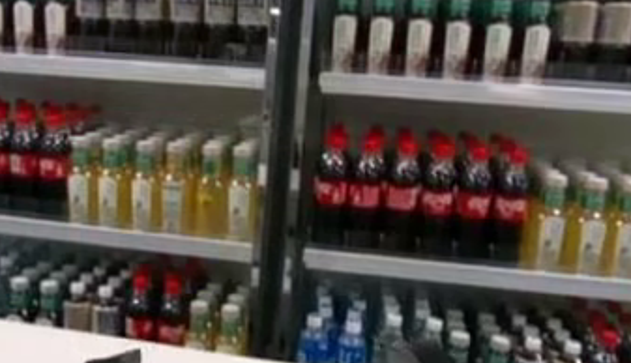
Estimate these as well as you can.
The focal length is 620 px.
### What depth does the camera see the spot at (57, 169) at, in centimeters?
132.7 cm

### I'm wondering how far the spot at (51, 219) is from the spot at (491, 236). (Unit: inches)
36.5 in

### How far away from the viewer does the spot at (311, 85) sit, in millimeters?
1206 mm

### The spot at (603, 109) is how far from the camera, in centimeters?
121.7 cm

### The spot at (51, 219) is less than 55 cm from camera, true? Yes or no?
no

